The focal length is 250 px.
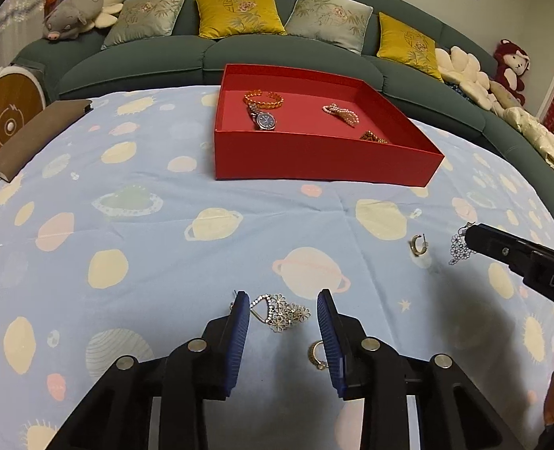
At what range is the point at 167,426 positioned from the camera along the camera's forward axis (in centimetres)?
4.0

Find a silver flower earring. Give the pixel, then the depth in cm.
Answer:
[283, 313], 14.4 cm

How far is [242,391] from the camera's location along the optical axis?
11.0 cm

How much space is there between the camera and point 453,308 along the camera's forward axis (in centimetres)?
15.6

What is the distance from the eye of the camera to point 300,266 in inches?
6.57

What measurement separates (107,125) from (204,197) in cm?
22.9

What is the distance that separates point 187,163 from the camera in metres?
0.225

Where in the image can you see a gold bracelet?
[263, 99]

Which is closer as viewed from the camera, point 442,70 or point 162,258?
point 162,258

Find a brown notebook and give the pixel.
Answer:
(37, 138)

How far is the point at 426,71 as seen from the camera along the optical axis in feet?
3.192

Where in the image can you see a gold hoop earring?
(317, 354)

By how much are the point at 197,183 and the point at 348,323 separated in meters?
0.173

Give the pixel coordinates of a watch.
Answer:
[265,120]

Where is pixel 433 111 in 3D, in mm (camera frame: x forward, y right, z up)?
(848, 686, 517)

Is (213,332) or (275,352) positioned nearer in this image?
(213,332)

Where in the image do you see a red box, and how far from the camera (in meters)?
(323,166), 0.216 meters

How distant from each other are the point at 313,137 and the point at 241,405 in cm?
19.5

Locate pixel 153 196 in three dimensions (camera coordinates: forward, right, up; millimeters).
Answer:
(191, -106, 25)

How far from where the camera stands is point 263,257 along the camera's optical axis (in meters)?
0.168

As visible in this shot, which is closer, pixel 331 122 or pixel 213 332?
pixel 213 332

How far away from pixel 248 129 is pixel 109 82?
867mm

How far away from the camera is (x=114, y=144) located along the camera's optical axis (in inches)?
9.39
